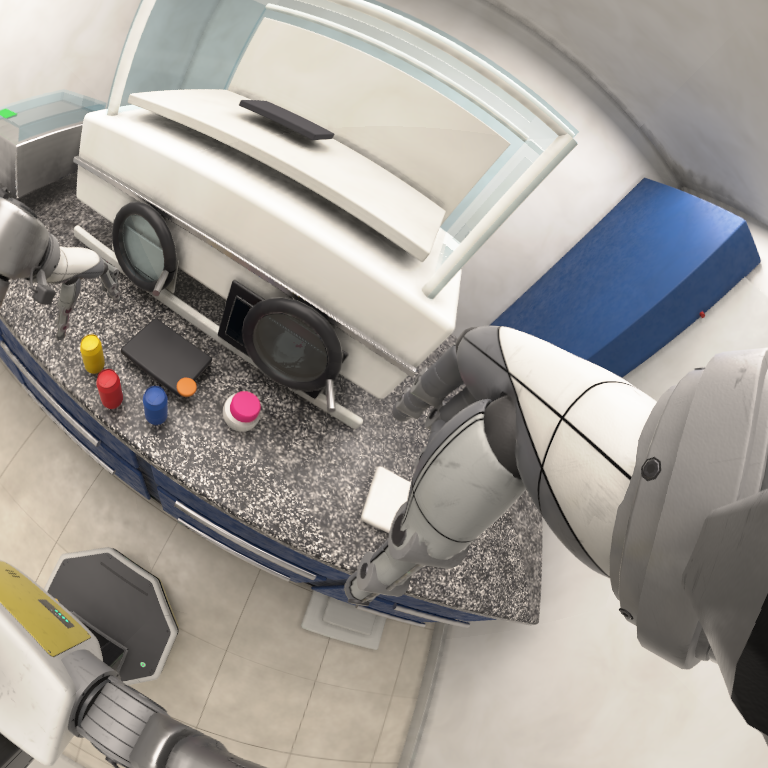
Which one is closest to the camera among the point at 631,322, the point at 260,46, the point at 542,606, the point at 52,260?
the point at 52,260

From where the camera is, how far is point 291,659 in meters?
1.10

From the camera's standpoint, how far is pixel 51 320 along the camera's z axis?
22.35 inches

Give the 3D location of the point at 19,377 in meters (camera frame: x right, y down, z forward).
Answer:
(-1.714, -0.031, 0.849)

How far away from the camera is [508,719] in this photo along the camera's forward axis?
2.616ft

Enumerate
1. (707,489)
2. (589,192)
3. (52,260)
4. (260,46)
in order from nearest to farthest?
(707,489), (52,260), (260,46), (589,192)

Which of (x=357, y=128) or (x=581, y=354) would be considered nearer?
(x=357, y=128)

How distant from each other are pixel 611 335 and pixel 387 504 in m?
1.36

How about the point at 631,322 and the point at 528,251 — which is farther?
the point at 528,251

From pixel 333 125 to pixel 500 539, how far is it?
1.56 m

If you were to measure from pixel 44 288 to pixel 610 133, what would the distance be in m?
2.85

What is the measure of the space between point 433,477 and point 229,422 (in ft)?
2.51

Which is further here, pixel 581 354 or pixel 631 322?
pixel 581 354

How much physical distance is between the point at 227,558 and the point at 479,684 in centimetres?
135.6

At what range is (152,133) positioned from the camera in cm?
50.6

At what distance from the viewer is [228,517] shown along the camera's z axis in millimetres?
787

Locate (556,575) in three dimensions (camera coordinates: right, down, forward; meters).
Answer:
(0.792, 0.879, 1.184)

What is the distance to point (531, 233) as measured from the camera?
84.94 inches

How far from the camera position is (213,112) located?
1.848 feet

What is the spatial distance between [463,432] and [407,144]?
1108 millimetres

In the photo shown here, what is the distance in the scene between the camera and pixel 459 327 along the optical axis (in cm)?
289.5

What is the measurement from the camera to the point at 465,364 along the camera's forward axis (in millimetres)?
116

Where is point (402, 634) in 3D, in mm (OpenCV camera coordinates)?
(102, 1382, 1442)
